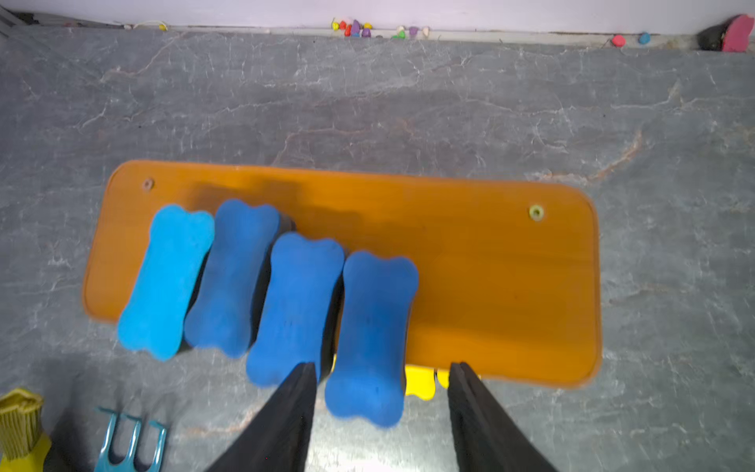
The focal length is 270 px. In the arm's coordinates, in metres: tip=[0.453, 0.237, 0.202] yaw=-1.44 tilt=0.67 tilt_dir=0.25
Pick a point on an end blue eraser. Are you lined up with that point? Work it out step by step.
End blue eraser: pixel (372, 334)
Going straight down, the gripper lands at: (385, 362)
Gap right in the image ~ -0.006 m
Gap up in the image ~ 0.011 m
Image right, in the arm's axes = (cos(yaw), sin(yaw)) = (cos(-1.44), sin(-1.44)) = (0.130, -0.991)
Image up, in the arm's axes = (-sin(yaw), cos(yaw)) = (0.991, 0.130)
Move = gap right * image right + gap up * image up = -0.006 * (0.130, -0.991) + 0.011 * (0.991, 0.130) = (0.010, 0.007) m
Target = tip + move = (0.453, 0.237) + (0.010, 0.007) = (0.463, 0.244) m
Length of the move = sqrt(0.010**2 + 0.007**2) = 0.012 m
Lined up (within 0.02 m)? 0.012 < 0.02, so yes
